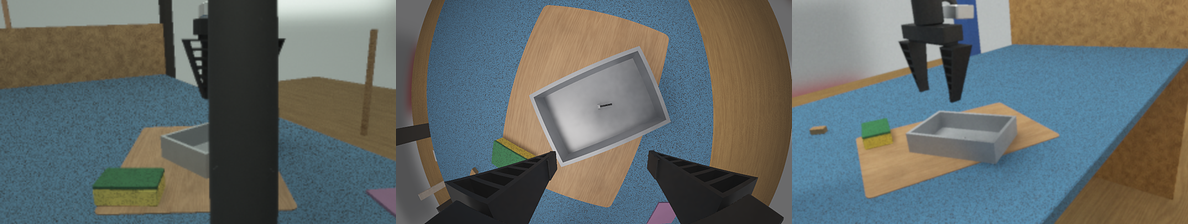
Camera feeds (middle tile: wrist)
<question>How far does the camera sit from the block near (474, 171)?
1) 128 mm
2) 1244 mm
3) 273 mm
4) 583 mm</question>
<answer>3) 273 mm</answer>
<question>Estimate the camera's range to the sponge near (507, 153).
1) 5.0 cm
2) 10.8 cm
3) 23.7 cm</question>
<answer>3) 23.7 cm</answer>
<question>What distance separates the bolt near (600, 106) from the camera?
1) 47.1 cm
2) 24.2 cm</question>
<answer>2) 24.2 cm</answer>
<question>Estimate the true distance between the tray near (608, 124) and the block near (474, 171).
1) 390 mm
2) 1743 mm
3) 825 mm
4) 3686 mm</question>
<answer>1) 390 mm</answer>
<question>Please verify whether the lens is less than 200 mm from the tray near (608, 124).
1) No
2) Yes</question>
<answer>1) No</answer>
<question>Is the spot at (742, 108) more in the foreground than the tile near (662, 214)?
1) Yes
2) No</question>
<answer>2) No</answer>
